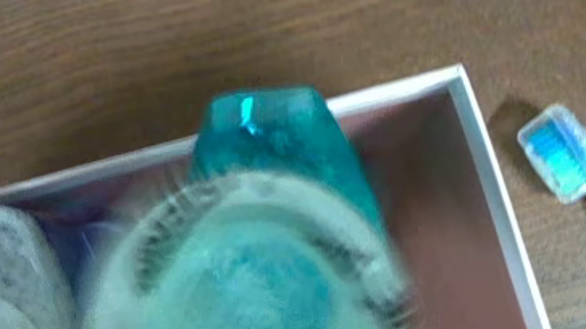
> How far from the camera would you say pixel (117, 36) is? Tell me briefly.
The camera is separated from pixel (117, 36) by 9.8 inches.
> Depth to pixel (115, 121), please. Tell me briefly.
In this image, the depth of pixel (115, 121) is roughly 9.5 inches.
> Taking pixel (76, 328) as the closer one, how much farther is pixel (454, 44)? Tell me briefly.
The range offset of pixel (454, 44) beyond pixel (76, 328) is 4.2 inches.
> From where this photo was taken, how far away is pixel (519, 41)? Tell me briefly.
The camera sees pixel (519, 41) at a depth of 9.2 inches.
> the camera and pixel (281, 8) less than 6.3 inches apart? Return a boolean.
False
> i need the depth for pixel (333, 49)
Tell me briefly.
The depth of pixel (333, 49) is 9.4 inches.
> Work out how far pixel (519, 41) is from pixel (454, 44). Tell me briefly.
The real-world distance between pixel (519, 41) and pixel (454, 44) is approximately 1.1 inches.
